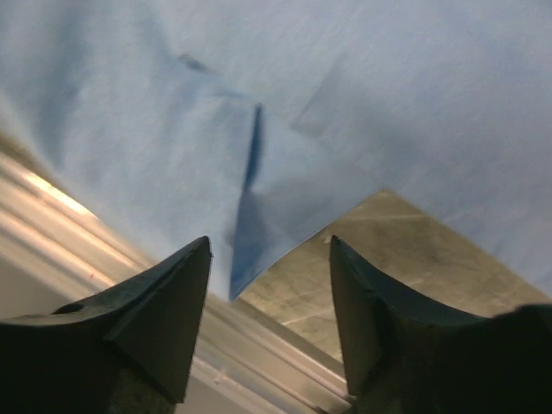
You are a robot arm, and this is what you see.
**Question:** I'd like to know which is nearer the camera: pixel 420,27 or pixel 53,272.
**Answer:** pixel 420,27

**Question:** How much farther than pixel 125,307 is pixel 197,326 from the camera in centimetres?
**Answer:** 5.2

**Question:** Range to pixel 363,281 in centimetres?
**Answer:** 9.5

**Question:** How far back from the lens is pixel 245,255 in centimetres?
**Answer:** 19.3

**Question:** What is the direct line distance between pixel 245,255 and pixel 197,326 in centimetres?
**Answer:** 6.7

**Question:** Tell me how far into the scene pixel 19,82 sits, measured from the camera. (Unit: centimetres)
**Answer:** 16.8

